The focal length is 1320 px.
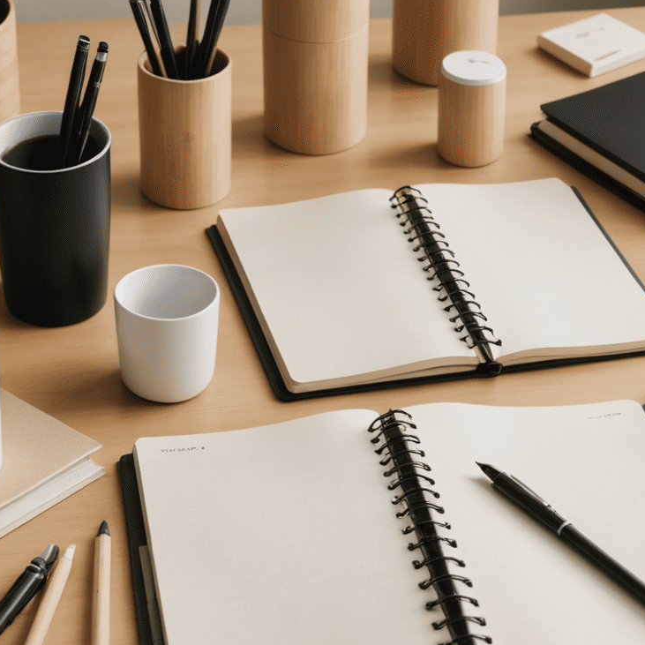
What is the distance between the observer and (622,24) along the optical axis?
152 centimetres

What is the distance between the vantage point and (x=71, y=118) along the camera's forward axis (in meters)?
1.06

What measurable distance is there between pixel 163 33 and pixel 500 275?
37 cm

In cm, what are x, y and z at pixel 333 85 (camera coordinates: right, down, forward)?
(1, -23, 129)

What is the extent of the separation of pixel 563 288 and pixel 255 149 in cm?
38

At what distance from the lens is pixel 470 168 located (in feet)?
4.28

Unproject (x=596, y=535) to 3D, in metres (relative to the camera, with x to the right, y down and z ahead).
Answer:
(0.19, 0.14, 0.90)

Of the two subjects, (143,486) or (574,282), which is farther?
(574,282)

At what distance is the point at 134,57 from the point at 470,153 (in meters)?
0.43

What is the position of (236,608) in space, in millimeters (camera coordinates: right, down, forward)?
(-53, 179, 855)

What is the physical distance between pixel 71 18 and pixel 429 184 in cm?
112

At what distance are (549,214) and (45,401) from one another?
0.49 m

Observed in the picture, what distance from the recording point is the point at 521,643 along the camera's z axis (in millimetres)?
820

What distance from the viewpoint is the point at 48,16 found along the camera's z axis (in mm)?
2144

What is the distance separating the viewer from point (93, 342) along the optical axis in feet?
3.57

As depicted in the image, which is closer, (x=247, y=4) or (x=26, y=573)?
(x=26, y=573)

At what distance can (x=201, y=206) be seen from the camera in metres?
1.25

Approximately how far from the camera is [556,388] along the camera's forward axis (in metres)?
1.04

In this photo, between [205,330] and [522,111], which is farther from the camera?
[522,111]

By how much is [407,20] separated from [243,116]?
8.3 inches

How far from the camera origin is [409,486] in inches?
36.1

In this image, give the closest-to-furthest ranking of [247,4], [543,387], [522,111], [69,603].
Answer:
1. [69,603]
2. [543,387]
3. [522,111]
4. [247,4]

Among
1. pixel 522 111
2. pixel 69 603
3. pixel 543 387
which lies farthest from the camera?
pixel 522 111
